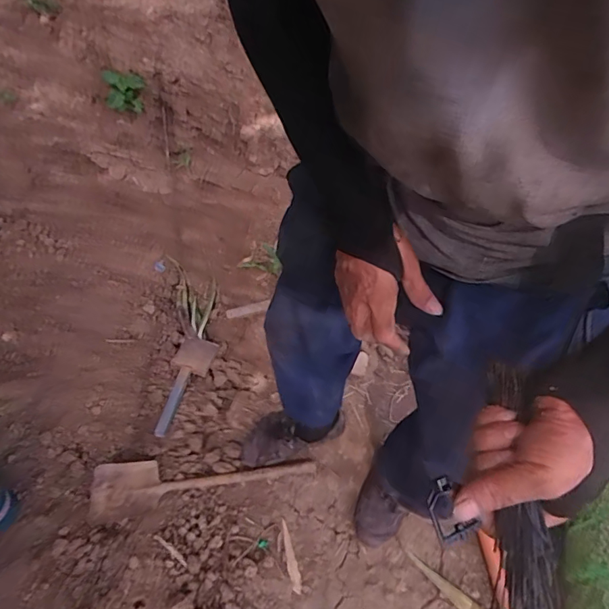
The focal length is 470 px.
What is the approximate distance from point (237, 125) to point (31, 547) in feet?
3.98

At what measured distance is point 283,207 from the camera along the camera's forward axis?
1439 mm

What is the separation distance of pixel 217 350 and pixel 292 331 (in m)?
0.68

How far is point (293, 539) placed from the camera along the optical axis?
1.03 m

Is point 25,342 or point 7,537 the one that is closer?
point 7,537

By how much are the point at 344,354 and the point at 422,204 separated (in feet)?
1.20

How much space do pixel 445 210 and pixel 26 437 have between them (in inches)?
44.87

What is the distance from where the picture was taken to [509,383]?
0.34 metres

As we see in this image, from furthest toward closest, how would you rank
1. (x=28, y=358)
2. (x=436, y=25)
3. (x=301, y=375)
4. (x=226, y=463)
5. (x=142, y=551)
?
(x=28, y=358) > (x=226, y=463) > (x=142, y=551) > (x=301, y=375) > (x=436, y=25)

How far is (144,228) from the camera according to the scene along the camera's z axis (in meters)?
1.51

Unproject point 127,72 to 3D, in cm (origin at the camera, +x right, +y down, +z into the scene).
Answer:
(-52.0, -68.1, 137.8)

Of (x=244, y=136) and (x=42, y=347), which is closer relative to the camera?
(x=42, y=347)

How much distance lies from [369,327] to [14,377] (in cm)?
108.6

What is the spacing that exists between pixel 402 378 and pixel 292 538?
458mm

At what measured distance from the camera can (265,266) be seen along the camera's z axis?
140.1 centimetres

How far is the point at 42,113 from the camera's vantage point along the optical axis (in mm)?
1509

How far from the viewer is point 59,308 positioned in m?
1.28

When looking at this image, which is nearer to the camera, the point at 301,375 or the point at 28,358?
the point at 301,375

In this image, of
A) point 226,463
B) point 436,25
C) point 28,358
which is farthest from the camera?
point 28,358

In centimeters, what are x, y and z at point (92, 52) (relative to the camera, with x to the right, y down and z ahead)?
(-63.8, -76.0, 141.5)

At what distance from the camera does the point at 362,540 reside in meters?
1.01

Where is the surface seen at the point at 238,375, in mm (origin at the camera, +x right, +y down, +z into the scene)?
(-175, 189, 1246)

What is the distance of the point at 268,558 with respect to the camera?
101.5cm
